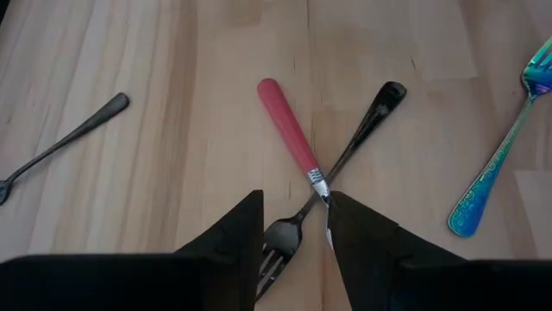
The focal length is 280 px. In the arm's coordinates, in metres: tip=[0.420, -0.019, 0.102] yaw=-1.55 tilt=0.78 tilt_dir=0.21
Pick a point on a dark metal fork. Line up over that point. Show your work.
Dark metal fork: pixel (348, 150)
Going straight down, the gripper lands at: (319, 241)
Gap right in the picture ≈ 0.027 m
Gap up in the picture ≈ 0.066 m
Picture right, in the arm's axes = (cos(yaw), sin(yaw)) = (cos(-1.55), sin(-1.55)) = (0.021, -1.000)
Picture up, in the arm's axes = (-sin(yaw), cos(yaw)) = (1.000, 0.021)
Move = gap right × picture right + gap up × picture up = 0.027 × (0.021, -1.000) + 0.066 × (1.000, 0.021) = (0.067, -0.026) m
New position = tip + move = (0.420, -0.019) + (0.067, -0.026) = (0.487, -0.045) m
Length of the move = √(0.067² + (-0.026)²) = 0.072 m
Lined up already (within 0.02 m)? 0.072 ≥ 0.02, so no
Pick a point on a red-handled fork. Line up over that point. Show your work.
Red-handled fork: pixel (291, 137)
Going straight down, the gripper lands at: (319, 241)
Gap right in the picture ≈ -0.016 m
Gap up in the picture ≈ 0.080 m
Picture right, in the arm's axes = (cos(yaw), sin(yaw)) = (cos(-1.55), sin(-1.55)) = (0.021, -1.000)
Picture up, in the arm's axes = (-sin(yaw), cos(yaw)) = (1.000, 0.021)
Move = gap right × picture right + gap up × picture up = -0.016 × (0.021, -1.000) + 0.080 × (1.000, 0.021) = (0.080, 0.018) m
New position = tip + move = (0.420, -0.019) + (0.080, 0.018) = (0.500, -0.001) m
Length of the move = √(0.080² + 0.018²) = 0.082 m
Lined up already (within 0.02 m)? 0.082 ≥ 0.02, so no
